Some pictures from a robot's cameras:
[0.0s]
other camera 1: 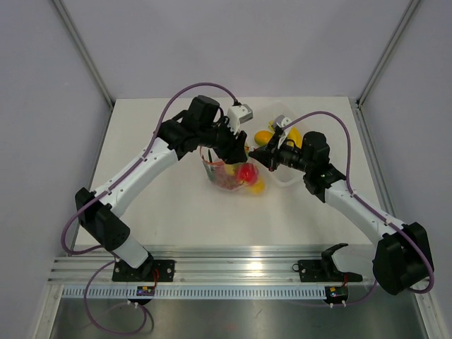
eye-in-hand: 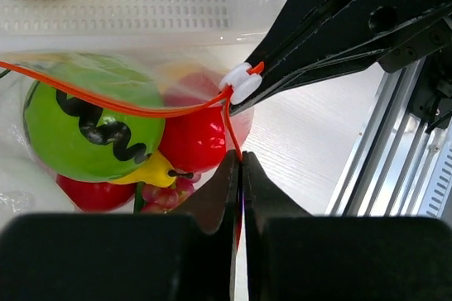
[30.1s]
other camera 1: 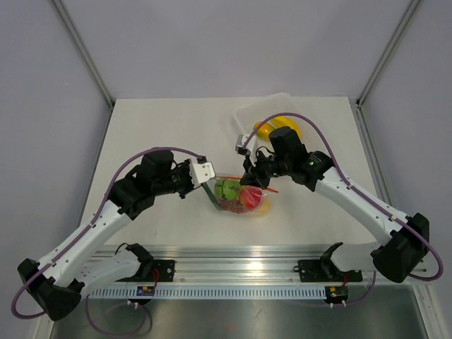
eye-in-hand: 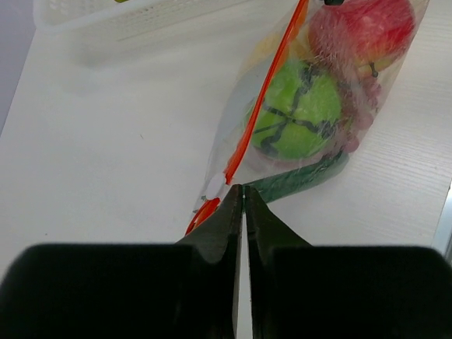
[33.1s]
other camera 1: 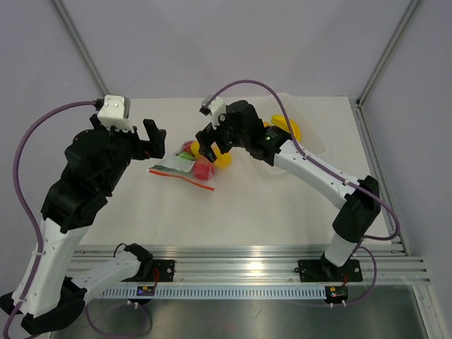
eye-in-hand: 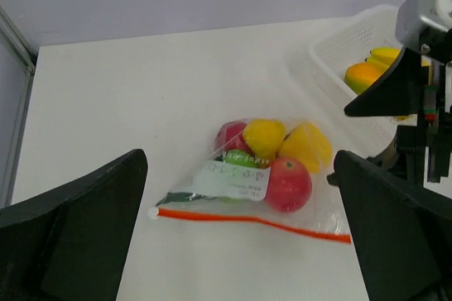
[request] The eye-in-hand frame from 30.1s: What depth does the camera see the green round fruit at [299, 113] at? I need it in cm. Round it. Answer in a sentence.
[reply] The distance from the camera to the green round fruit at [299, 113] is 21 centimetres.
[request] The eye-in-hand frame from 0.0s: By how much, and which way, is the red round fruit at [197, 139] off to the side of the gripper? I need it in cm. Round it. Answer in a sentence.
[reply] The lateral move that lines the hand up with the red round fruit at [197, 139] is 4 centimetres to the left.
